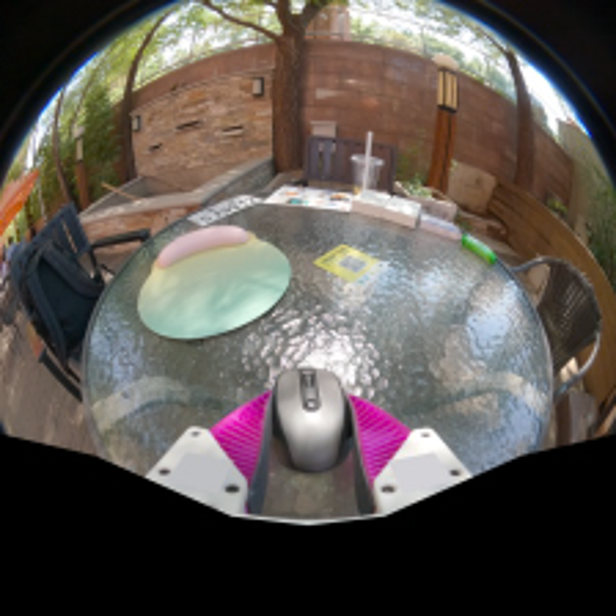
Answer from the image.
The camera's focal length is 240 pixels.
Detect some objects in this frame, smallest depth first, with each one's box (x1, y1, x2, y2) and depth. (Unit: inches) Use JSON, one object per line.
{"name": "green and pink mouse pad", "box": [138, 226, 292, 338], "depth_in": 12.4}
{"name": "yellow square card", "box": [314, 245, 380, 283], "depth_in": 14.1}
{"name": "green marker", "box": [462, 234, 498, 264], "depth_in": 16.0}
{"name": "white box", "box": [352, 190, 421, 228], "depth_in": 18.4}
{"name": "clear plastic cup", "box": [352, 154, 385, 195], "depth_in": 21.1}
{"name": "black chair", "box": [297, 135, 396, 195], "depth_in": 43.2}

